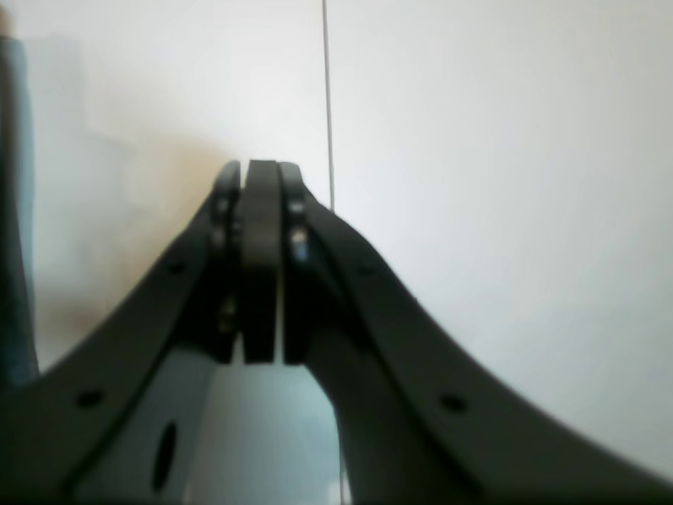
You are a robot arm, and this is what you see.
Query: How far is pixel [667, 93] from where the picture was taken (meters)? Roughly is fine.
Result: approximately 0.20 m
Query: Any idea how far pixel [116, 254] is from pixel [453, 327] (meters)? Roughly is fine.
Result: approximately 0.14 m
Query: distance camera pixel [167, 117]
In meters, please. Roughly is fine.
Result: approximately 0.18 m
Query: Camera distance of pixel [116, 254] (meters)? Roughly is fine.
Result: approximately 0.18 m
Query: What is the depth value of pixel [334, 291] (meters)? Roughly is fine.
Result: approximately 0.08 m
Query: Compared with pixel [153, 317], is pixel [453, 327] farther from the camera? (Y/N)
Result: Y
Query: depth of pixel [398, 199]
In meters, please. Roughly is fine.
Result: approximately 0.19 m
